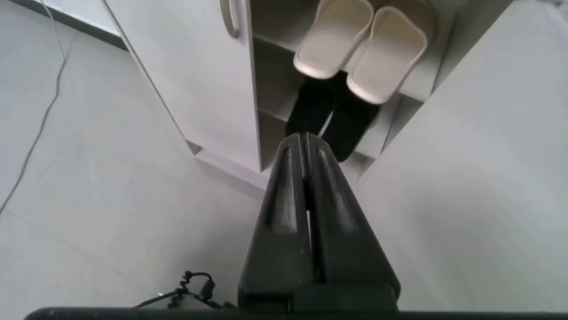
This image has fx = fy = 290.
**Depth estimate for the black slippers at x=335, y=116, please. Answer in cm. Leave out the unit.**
63.7

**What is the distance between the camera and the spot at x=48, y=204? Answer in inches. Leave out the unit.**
36.8

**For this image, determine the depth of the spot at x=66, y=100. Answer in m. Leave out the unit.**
1.077

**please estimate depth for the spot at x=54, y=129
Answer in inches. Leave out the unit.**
40.5

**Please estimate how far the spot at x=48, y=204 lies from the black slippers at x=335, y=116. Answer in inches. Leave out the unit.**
37.5

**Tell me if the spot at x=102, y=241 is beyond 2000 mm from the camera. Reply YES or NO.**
NO

